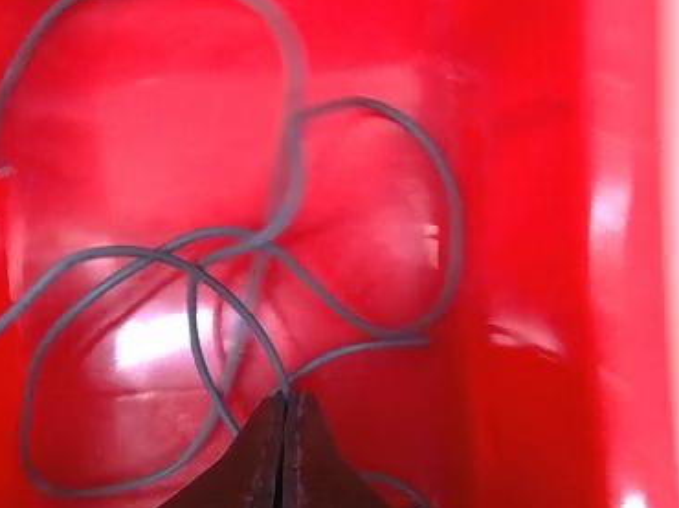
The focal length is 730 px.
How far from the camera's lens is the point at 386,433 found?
0.527 feet

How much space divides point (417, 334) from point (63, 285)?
3.31 inches

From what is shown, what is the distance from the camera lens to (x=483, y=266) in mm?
149

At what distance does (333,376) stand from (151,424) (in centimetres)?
4.4

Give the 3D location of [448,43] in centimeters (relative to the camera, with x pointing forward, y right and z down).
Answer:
(16.5, 2.4, -4.6)

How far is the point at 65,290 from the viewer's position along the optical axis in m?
0.17

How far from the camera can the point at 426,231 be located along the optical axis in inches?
6.44

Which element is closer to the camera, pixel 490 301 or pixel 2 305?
pixel 490 301

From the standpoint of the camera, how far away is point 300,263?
0.543 feet

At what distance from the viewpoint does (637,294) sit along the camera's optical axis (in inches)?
3.82

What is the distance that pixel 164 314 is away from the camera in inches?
6.58

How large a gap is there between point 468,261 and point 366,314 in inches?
1.01

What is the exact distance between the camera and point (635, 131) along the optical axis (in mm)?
100

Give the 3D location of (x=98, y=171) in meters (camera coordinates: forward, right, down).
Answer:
(0.171, -0.057, -0.019)

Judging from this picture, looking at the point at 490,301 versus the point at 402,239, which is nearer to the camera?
the point at 490,301

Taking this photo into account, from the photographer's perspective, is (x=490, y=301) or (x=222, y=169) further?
(x=222, y=169)

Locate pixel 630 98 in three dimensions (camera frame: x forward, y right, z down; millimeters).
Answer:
(101, 39, -21)

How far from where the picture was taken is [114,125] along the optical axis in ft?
0.56

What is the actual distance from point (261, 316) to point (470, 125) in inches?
2.45

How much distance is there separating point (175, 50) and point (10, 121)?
4.3 cm

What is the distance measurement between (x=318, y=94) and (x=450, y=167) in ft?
0.11
